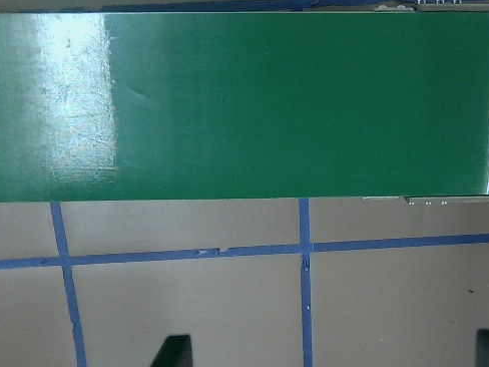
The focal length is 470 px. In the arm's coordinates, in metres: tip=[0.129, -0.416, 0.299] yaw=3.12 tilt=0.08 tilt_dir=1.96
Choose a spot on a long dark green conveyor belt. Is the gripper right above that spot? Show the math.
Long dark green conveyor belt: pixel (186, 104)
Where the gripper would land: (302, 192)
Offset right in the picture ≈ -0.092 m
Offset up in the picture ≈ 0.075 m
Picture right, in the arm's axes = (cos(yaw), sin(yaw)) = (cos(3.12), sin(3.12)) = (-1.000, 0.022)
Picture up, in the arm's axes = (-sin(yaw), cos(yaw)) = (-0.022, -1.000)
Move = offset right * picture right + offset up * picture up = -0.092 * (-1.000, 0.022) + 0.075 * (-0.022, -1.000) = (0.090, -0.077) m
Target = tip + move = (0.129, -0.416) + (0.090, -0.077) = (0.219, -0.493) m
Length of the move = sqrt(0.090^2 + (-0.077)^2) = 0.118 m
Lined up (within 0.02 m)? 0.118 >= 0.02, so no
